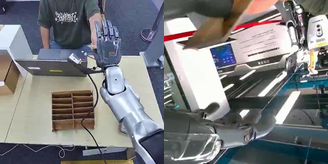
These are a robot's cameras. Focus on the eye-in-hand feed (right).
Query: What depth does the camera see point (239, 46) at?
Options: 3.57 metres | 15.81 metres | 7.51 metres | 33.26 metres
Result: 7.51 metres
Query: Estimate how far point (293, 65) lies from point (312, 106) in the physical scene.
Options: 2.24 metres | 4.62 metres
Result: 2.24 metres
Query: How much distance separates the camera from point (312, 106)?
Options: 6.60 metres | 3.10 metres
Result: 3.10 metres
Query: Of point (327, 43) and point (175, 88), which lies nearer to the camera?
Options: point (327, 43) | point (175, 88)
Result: point (327, 43)
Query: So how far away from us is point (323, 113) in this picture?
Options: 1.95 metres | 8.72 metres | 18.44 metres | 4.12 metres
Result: 1.95 metres
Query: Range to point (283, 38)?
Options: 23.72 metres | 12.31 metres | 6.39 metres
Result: 6.39 metres
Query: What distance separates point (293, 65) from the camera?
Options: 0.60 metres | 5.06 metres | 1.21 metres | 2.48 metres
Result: 5.06 metres
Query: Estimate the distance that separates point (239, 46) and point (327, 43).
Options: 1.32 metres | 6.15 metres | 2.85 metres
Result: 6.15 metres
